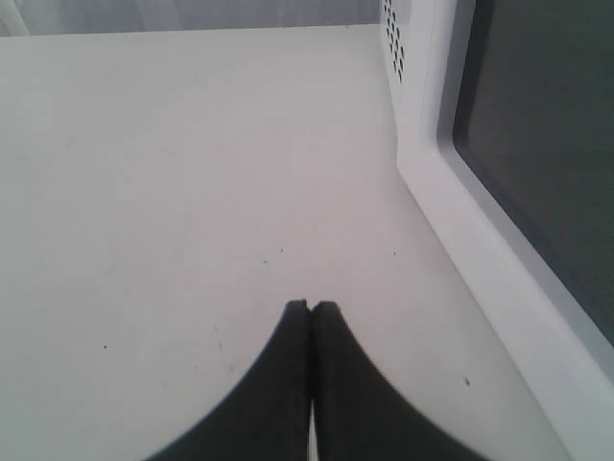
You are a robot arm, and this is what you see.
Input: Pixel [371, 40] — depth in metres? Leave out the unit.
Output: 0.632
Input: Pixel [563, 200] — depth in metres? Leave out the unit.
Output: 0.215
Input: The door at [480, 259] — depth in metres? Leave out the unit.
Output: 0.278
